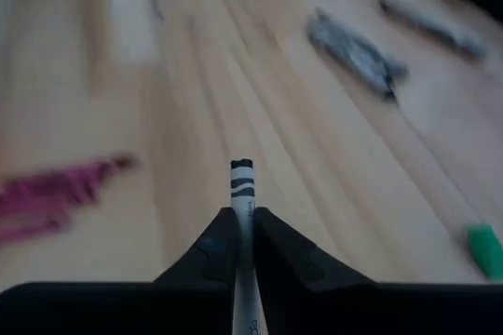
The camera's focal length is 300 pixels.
**sideways and vertical correction to aim the gripper at the grey crayon seen at (418, 21)? I need it in inches. Roughly is fine. Reply in plain English.**
Approximately 6 in to the right and 3 in up.

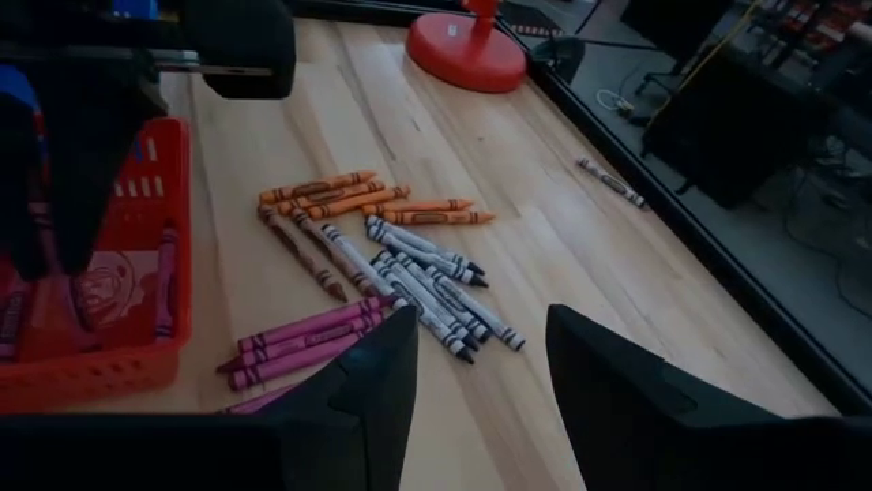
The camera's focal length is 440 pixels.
**sideways and vertical correction to aim the gripper at the red basket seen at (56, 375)? I need it in inches. Roughly is fine. Reply in plain English.**
Approximately 6 in to the left and 2 in down.

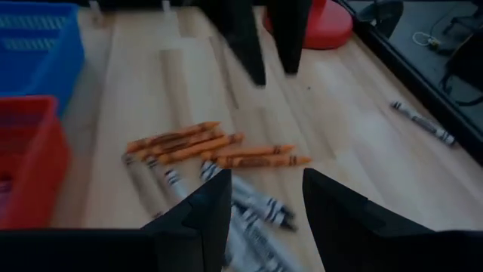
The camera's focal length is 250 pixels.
**sideways and vertical correction to aim the gripper at the blue tray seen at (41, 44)? I need it in inches. Roughly is fine. Reply in plain English.**
Approximately 10 in to the left and 2 in up.

